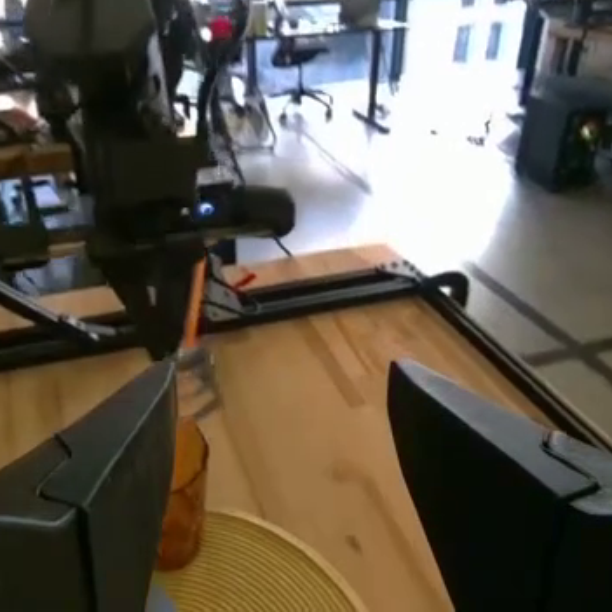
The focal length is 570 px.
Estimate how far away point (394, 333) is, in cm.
79.0
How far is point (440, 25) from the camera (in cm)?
446.7
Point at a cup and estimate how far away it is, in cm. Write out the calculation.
Pixel: (182, 525)
Edge pixels: (175, 568), (197, 423)
Apparent span = sqrt((197 - 175)**2 + (568 - 423)**2) = 147 px
Real span ~ 12.9 cm
Depth = focal length * real span / apparent span = 570 * 12.9 / 147 = 50.0 cm
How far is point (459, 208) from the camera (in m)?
3.156
